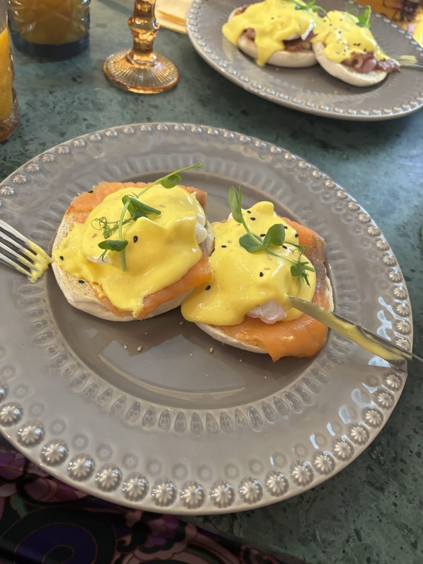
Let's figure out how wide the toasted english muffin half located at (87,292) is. ~8.2 cm
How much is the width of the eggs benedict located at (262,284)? ~9.6 cm
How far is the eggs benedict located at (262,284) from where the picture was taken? ~33.6 cm
